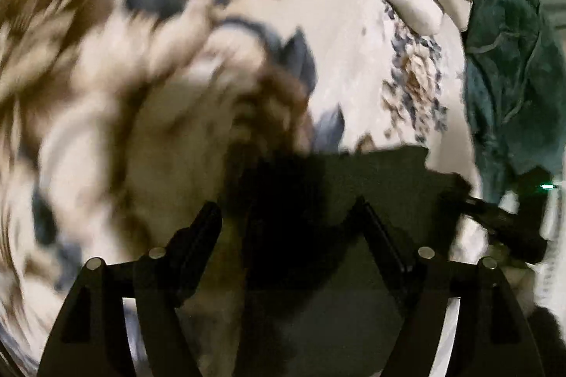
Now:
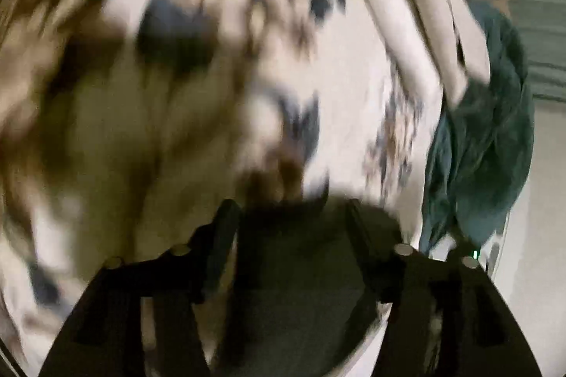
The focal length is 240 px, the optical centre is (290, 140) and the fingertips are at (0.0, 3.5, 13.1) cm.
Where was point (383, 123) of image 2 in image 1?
[395, 60]
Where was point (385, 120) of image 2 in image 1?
[397, 57]
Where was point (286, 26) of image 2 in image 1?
out of view
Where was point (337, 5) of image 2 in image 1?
out of view
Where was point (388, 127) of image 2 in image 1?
[403, 66]
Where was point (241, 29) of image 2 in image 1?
out of view
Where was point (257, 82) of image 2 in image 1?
[230, 18]
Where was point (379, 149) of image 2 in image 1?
[399, 87]
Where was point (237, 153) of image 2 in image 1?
[222, 77]
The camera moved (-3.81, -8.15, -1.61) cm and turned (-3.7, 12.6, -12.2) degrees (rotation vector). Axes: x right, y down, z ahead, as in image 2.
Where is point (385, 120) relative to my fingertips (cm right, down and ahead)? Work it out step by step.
Match in image 1: (397, 57)
Lens distortion: too large to triangulate
Estimated depth ≈ 33.1 cm
Right of the camera ≈ 13.9 cm
Down from the camera ≈ -2.9 cm
Offset = (right, down, depth) - fingertips = (13.9, -2.9, 33.1) - (0.0, 3.5, 13.1) = (13.9, -6.4, 20.0) cm
Would the fingertips close on that exact spot? no
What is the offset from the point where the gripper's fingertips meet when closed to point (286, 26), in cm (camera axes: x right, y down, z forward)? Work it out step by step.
Match in image 1: out of view, so can't triangulate
Estimated depth ≈ 18.3 cm
Right of the camera ≈ -0.4 cm
Down from the camera ≈ -9.5 cm
Offset = (right, down, depth) - fingertips = (-0.4, -9.5, 18.3) - (0.0, 3.5, 13.1) = (-0.4, -13.0, 5.2) cm
Would the fingertips close on that exact spot? no
